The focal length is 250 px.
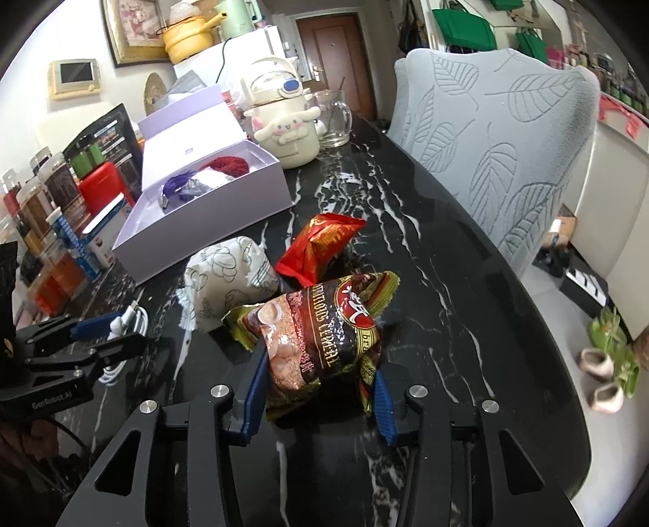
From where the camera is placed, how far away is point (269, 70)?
10.96 inches

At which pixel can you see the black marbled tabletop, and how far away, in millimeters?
(438, 260), 183 millimeters

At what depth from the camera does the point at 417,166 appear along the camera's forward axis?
309 millimetres

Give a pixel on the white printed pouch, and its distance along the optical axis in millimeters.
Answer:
[227,280], 147 millimeters

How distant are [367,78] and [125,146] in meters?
3.866

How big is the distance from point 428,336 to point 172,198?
0.328 metres

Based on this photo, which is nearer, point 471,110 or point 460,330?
point 460,330

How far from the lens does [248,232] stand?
266 millimetres

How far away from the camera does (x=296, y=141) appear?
326 millimetres

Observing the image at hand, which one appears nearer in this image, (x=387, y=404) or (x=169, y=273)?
(x=387, y=404)

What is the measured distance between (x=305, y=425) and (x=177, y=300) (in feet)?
0.561

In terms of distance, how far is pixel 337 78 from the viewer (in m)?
2.882

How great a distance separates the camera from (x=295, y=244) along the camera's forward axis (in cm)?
18.9

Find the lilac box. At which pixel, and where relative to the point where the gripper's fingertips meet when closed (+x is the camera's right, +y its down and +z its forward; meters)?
(211, 211), offset (-0.117, -0.107, 0.116)

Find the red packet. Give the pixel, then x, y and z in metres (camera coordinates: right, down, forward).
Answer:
(321, 247), at (0.001, -0.021, 0.177)

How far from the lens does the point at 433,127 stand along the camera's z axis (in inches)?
14.67

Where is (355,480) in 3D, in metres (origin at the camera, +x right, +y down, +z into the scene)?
(0.018, 0.101, 0.092)

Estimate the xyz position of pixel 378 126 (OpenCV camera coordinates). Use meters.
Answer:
(0.851, -2.182, 3.081)

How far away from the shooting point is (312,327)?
101 mm

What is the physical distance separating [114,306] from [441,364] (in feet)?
1.136
